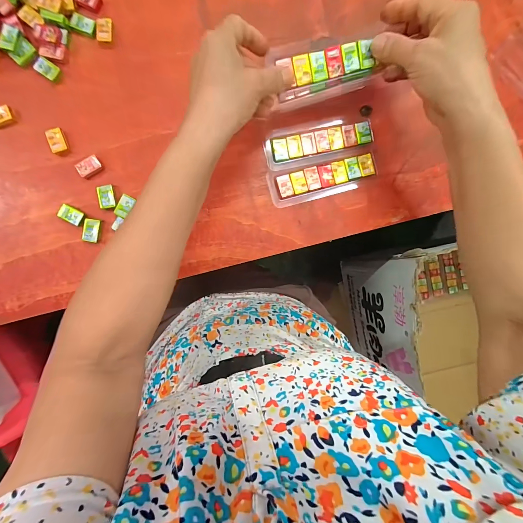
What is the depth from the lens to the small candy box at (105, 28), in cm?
30.1
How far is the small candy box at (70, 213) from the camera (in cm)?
30.1
